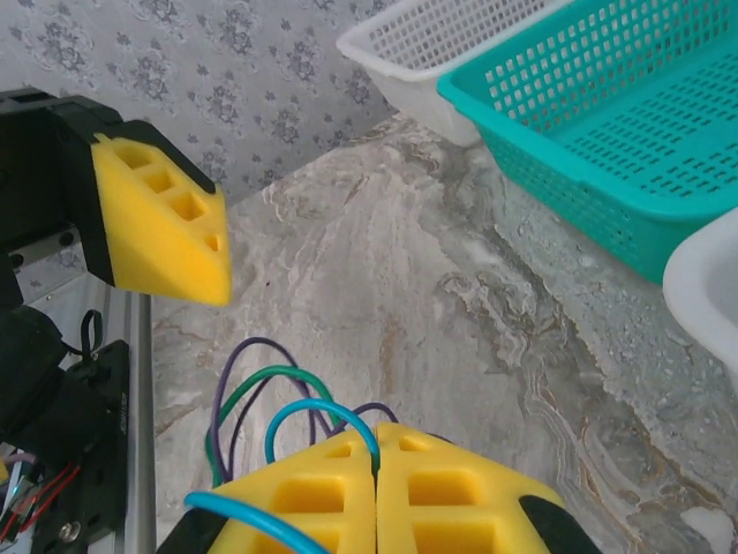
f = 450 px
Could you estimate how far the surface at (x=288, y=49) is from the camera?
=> About 56.5cm
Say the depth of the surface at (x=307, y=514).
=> About 6.1cm
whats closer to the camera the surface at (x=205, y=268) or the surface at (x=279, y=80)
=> The surface at (x=205, y=268)
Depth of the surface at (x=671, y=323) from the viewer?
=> About 27.8cm
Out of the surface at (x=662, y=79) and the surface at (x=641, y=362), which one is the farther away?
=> The surface at (x=662, y=79)
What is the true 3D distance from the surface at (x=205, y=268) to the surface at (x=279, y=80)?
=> About 51.2cm
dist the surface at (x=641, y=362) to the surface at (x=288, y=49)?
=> About 52.3cm
